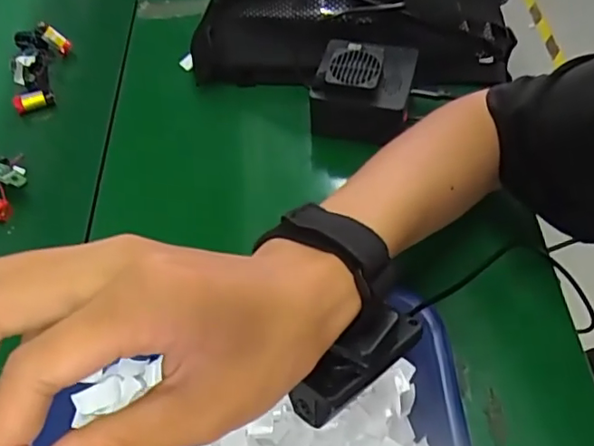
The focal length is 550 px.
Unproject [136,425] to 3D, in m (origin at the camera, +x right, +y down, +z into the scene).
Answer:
(-0.050, 0.063, 0.172)

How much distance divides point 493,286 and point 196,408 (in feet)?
0.87

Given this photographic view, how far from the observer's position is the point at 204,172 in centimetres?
62.0

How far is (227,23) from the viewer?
503 mm

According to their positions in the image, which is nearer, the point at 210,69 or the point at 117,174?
the point at 210,69

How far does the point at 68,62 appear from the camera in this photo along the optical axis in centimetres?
59.3

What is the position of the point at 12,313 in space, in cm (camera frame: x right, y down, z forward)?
(-8.4, 2.7, 16.1)

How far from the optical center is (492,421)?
334 mm

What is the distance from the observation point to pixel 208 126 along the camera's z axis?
57.6 centimetres

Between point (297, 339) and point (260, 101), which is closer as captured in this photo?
point (297, 339)

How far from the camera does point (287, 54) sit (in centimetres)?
50.8

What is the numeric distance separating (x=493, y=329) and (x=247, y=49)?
319mm

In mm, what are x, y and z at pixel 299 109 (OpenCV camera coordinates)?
(2, -112, 548)

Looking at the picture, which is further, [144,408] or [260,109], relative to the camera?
[260,109]

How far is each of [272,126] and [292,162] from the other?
53mm

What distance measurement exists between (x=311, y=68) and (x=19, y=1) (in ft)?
4.51

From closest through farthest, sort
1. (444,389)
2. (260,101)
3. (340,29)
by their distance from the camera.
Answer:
(444,389) → (340,29) → (260,101)

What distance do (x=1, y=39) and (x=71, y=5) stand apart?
344mm

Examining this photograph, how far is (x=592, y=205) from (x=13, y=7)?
168.2 centimetres

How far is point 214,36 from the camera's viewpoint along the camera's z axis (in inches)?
19.97

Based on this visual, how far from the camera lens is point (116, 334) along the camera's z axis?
0.510ft

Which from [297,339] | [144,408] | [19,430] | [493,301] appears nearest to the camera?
[19,430]

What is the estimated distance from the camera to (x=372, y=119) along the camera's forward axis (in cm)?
44.9
